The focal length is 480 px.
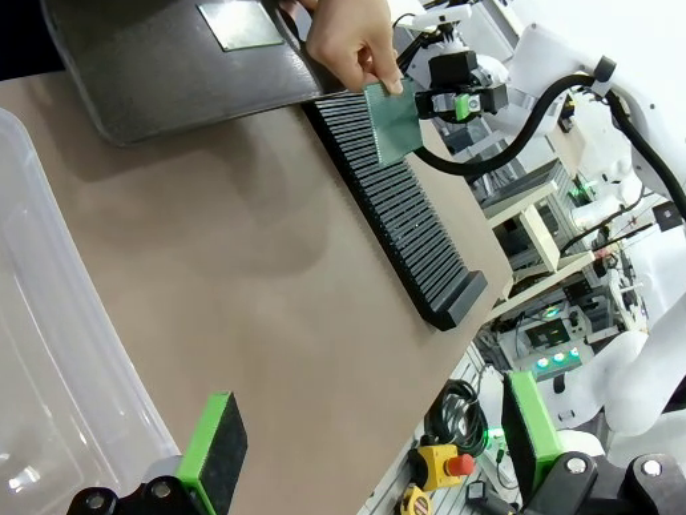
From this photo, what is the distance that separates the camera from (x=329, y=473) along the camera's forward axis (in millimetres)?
505

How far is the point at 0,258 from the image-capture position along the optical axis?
336 millimetres

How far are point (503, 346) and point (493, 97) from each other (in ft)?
9.699

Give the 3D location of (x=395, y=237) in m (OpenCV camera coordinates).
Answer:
(0.082, -0.031, 0.751)

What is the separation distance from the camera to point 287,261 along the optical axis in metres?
0.588

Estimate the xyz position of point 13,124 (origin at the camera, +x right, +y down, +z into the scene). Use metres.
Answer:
(-0.236, -0.095, 0.280)

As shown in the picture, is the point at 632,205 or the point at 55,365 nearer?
the point at 55,365

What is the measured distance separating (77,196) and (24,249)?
9.4cm

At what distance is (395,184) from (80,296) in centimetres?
60.5

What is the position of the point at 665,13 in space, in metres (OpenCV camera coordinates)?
(2.408, -1.836, 2.710)

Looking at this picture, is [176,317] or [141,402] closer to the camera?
[141,402]

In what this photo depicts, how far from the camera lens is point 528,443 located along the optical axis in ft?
0.369

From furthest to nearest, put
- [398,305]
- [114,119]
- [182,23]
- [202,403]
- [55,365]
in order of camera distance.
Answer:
[398,305]
[182,23]
[202,403]
[114,119]
[55,365]

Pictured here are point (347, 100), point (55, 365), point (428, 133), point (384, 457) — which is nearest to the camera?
point (55, 365)

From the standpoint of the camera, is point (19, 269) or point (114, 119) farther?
point (114, 119)

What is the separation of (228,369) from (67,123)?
0.303 metres

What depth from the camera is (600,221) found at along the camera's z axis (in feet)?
9.423

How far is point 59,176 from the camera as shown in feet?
1.318

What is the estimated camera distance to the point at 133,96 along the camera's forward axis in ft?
1.361

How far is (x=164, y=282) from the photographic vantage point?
452mm

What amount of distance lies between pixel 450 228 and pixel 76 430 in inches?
30.63

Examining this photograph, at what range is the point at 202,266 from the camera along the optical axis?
0.493m

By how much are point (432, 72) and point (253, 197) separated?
0.902 ft
